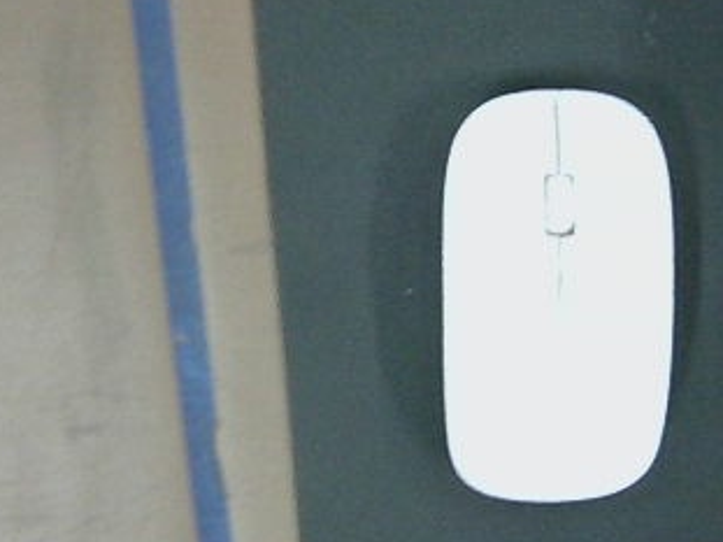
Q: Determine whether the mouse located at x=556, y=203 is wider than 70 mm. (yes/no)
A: No.
